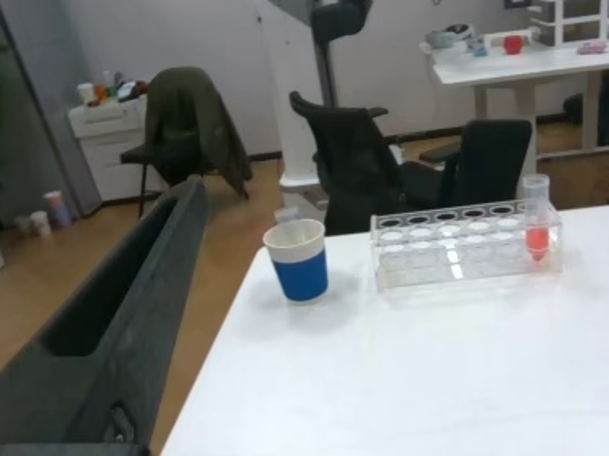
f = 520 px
Edge to edge, the blue-and-white paper cup at (292, 240) spans 0.063 m.
Based on the photo, the length of the blue-and-white paper cup at (292, 240) is estimated at 0.102 m.
The blue-and-white paper cup at (292, 240) appears at a camera distance of 0.675 m.
